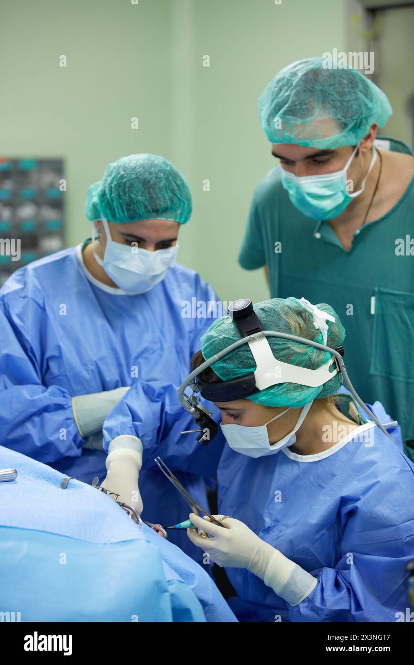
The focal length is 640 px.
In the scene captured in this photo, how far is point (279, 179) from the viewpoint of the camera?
2.15 m

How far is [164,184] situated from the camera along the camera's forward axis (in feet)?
5.70

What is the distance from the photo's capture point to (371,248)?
6.43 feet

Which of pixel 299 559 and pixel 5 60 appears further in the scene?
pixel 5 60

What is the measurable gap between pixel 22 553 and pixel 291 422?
658mm

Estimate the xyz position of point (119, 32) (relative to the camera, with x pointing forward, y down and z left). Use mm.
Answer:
(3225, -1507, 439)

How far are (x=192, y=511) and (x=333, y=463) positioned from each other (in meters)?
0.51

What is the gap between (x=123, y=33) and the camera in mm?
3230

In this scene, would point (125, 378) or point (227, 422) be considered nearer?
point (227, 422)

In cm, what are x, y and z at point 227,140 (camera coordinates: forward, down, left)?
(314, -94, -10)

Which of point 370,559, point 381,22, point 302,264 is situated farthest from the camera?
point 381,22

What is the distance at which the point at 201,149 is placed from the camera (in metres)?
3.22

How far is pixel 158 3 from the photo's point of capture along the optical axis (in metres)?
3.22

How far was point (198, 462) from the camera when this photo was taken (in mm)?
1725

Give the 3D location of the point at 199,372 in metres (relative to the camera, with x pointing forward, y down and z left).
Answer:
(1.34, 0.08, 0.02)

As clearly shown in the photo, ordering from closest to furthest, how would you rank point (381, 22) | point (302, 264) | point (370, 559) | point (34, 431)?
point (370, 559), point (34, 431), point (302, 264), point (381, 22)

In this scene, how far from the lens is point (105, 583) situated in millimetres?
1022

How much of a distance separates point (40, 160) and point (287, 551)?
2543mm

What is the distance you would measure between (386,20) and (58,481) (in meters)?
2.58

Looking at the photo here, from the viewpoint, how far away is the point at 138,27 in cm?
323

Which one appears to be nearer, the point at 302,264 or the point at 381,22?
the point at 302,264

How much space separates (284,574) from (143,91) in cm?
268

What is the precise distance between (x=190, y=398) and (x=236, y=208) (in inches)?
75.8
